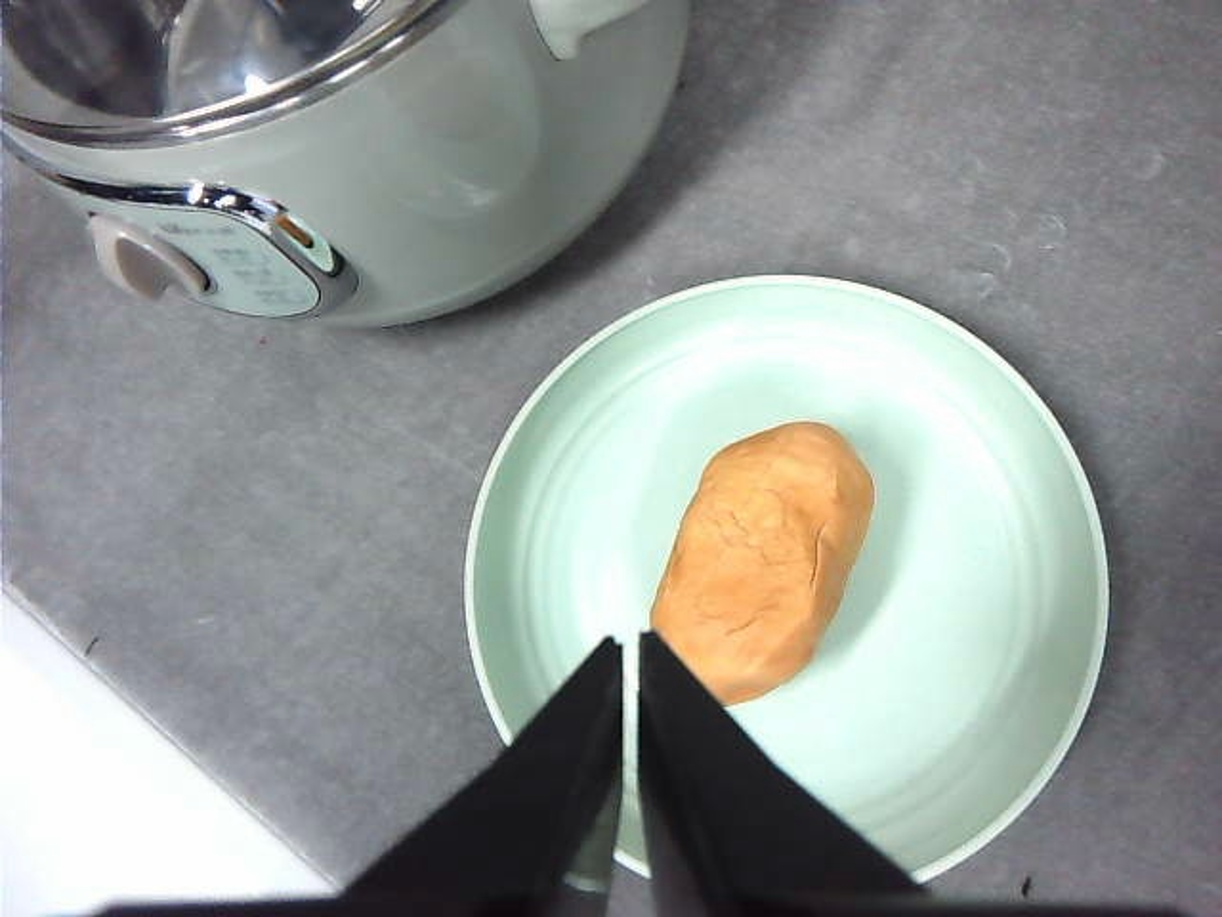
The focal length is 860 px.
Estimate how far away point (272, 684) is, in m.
0.33
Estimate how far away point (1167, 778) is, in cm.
25.6
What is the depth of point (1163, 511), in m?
0.28
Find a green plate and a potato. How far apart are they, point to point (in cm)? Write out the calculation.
Green plate: pixel (936, 707), depth ≈ 27.0 cm
Potato: pixel (774, 524), depth ≈ 24.4 cm
Difference across the image ≈ 8.0 cm
Depth difference = 27.0 - 24.4 = 2.6 cm
Total distance = √(difference across the image² + depth difference²) = √(8.0² + 2.6²) = 8.4 cm
